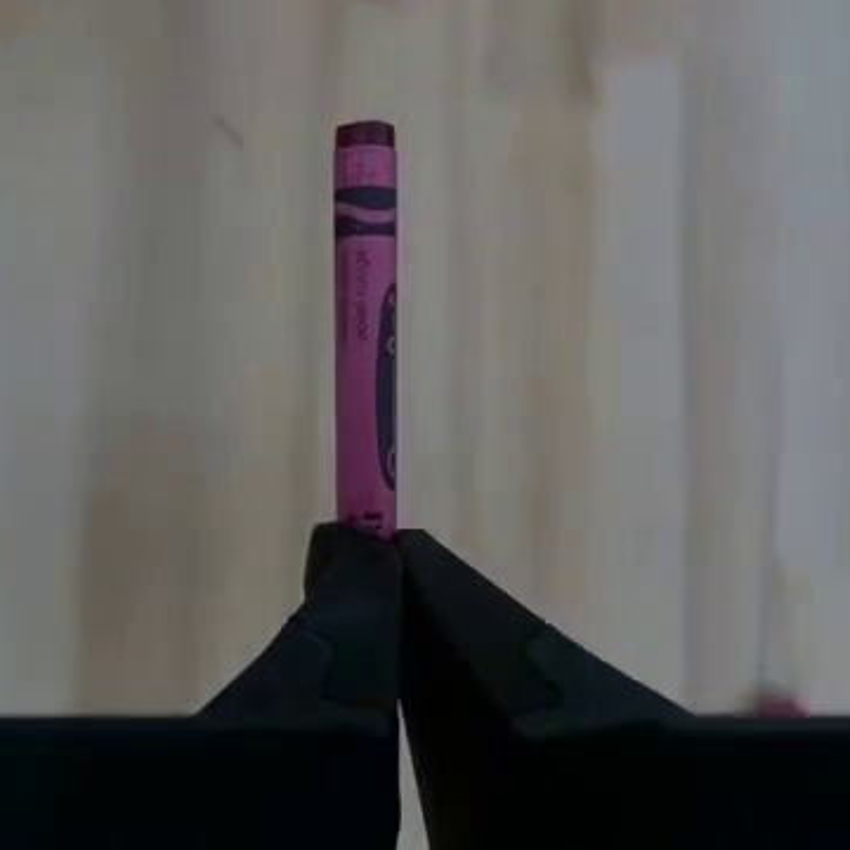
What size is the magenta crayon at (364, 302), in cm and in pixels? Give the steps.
Actual size ≈ 5.4 cm
Opposite edges: (364, 121), (364, 525)
Size in the image = 525 - 121 = 404 px
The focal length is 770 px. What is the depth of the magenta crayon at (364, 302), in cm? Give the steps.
Depth = focal length · actual size / size in the image = 770 · 5.4 / 404 = 10.3 cm
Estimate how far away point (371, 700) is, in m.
0.061
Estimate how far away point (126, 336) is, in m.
0.177
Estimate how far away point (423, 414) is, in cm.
18.2
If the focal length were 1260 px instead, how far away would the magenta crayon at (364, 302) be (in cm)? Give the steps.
Depth = focal length · actual size / size in the image = 1260 · 5.4 / 404 = 16.8 cm
